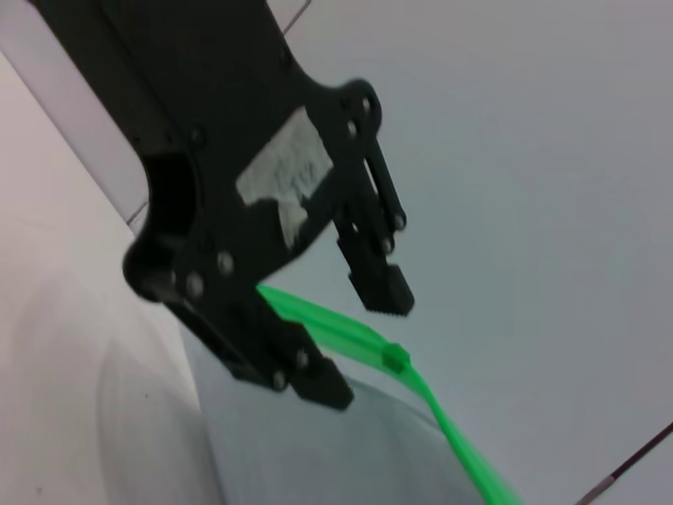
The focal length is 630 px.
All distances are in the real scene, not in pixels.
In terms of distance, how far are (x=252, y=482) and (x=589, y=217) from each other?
27.4 centimetres

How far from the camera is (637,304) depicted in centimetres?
39.6

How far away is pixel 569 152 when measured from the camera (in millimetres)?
423

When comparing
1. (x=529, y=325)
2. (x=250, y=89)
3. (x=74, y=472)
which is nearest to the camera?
(x=250, y=89)

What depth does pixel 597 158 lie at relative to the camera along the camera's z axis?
41.5 cm

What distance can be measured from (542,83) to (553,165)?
0.189 ft

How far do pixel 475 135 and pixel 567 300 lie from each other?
130 mm

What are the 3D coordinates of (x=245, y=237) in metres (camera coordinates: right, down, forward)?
(-0.024, -0.004, 0.152)

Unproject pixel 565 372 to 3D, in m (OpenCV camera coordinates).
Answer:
(0.142, 0.076, 0.411)

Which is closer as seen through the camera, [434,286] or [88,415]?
[88,415]

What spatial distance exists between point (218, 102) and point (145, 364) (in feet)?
1.069

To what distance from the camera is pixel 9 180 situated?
481mm

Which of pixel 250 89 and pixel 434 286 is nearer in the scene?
pixel 250 89

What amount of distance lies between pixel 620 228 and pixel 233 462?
0.947 ft

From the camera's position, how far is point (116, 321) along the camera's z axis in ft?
1.450

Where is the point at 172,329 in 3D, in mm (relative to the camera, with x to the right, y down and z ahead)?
(-130, 58, 487)

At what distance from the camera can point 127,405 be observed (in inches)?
15.16

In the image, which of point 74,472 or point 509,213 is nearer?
point 74,472

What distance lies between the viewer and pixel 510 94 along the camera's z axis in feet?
1.455

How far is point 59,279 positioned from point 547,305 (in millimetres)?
325

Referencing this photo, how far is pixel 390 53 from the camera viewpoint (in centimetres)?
48.5

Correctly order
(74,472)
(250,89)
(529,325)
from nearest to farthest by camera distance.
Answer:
(250,89), (74,472), (529,325)

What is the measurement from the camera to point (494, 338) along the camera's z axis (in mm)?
433
